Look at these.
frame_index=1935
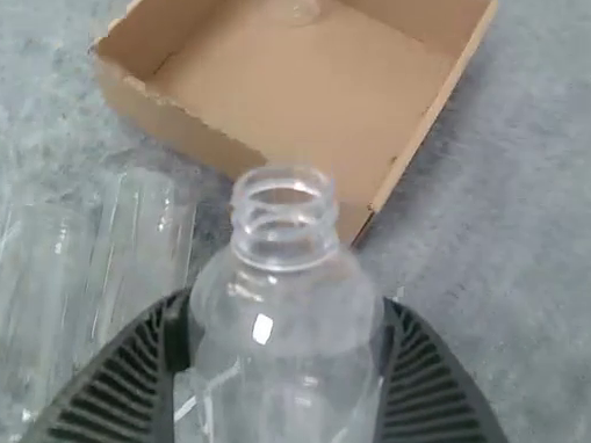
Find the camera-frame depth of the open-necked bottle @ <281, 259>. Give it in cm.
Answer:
10.8 centimetres
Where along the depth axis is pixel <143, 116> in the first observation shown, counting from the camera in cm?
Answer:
28.4 centimetres
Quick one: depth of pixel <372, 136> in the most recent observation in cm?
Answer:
31.6 centimetres
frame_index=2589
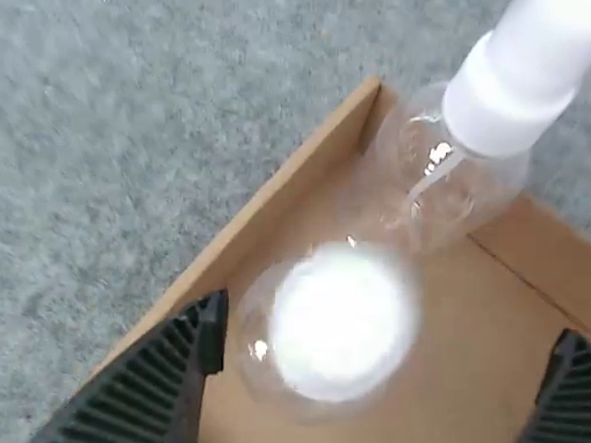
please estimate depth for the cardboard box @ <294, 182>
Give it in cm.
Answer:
19.2 centimetres
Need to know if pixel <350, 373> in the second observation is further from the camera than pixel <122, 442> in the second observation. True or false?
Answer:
True
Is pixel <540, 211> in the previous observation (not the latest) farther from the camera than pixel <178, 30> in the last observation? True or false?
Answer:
True
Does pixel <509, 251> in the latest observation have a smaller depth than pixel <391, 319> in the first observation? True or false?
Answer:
False
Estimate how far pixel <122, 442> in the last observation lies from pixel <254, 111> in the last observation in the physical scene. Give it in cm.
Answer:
18.8 centimetres
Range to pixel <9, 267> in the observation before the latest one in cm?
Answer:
25.8 centimetres
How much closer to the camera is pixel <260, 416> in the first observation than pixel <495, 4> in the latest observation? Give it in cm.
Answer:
17.3 centimetres
